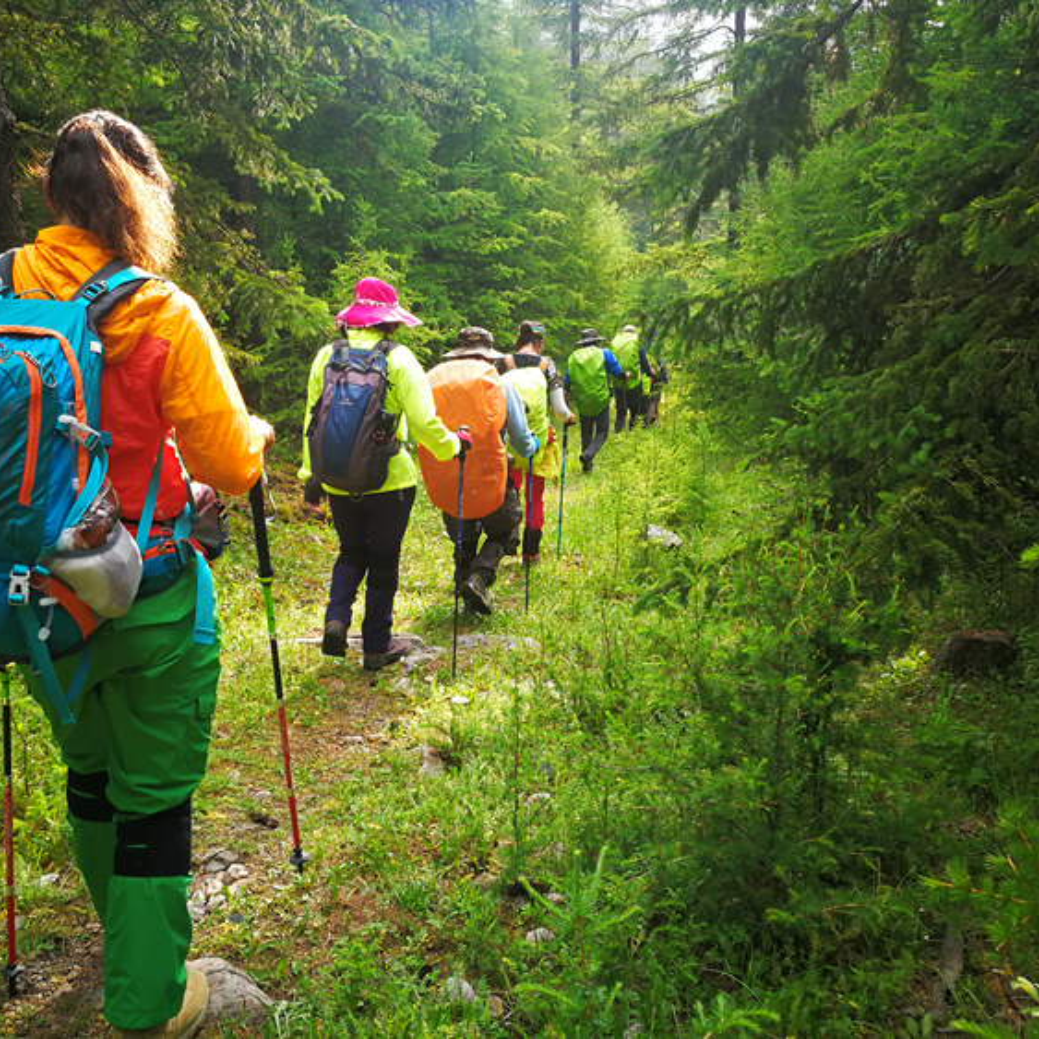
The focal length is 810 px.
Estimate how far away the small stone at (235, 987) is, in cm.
270.1
